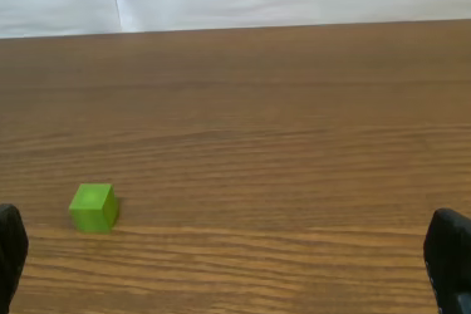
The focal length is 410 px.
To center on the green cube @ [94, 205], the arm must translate left.
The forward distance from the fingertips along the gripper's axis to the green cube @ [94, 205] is 140 mm.
